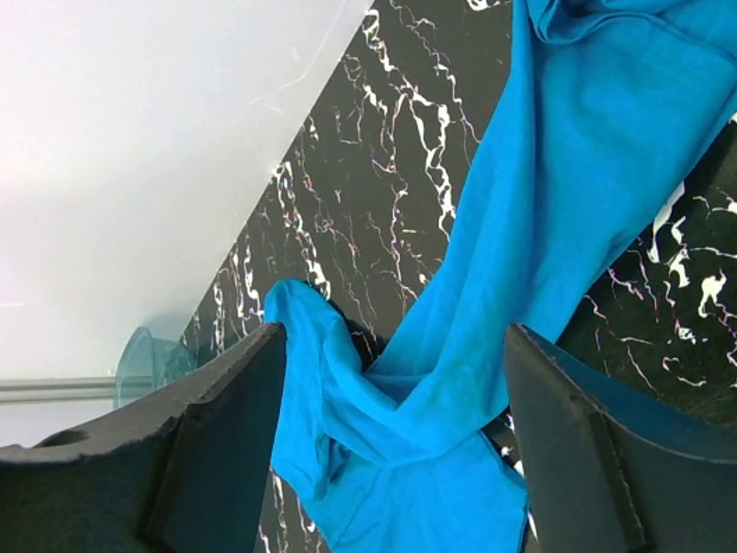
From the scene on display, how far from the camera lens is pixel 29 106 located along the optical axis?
20.65 inches

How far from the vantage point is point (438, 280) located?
0.386 m

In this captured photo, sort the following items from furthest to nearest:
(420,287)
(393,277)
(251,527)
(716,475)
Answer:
(393,277) > (420,287) > (251,527) > (716,475)

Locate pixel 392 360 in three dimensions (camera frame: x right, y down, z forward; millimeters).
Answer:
(18, 63, 417)

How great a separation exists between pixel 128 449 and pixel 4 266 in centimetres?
74.2

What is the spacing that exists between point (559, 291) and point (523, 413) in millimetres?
195

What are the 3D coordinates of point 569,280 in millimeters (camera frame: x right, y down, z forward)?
(113, 2, 301)

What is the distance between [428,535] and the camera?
405 mm

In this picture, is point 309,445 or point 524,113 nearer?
point 524,113

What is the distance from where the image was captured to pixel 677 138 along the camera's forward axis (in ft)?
0.835

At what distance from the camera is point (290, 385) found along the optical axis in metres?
0.558

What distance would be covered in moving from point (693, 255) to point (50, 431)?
0.961m

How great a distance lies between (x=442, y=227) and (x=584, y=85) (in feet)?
0.520

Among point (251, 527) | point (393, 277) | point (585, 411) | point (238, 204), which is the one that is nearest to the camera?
point (585, 411)

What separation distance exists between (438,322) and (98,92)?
1.323 ft

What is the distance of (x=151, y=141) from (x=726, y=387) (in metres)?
0.569

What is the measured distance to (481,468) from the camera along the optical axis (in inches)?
14.27

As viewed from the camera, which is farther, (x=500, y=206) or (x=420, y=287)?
(x=420, y=287)

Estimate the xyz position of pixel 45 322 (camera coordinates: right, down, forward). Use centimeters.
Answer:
(-45.8, 6.5, 79.7)

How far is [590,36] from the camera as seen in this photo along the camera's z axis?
11.53 inches

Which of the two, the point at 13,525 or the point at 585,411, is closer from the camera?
the point at 13,525

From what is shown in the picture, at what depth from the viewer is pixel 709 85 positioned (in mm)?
246

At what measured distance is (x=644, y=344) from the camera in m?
0.281
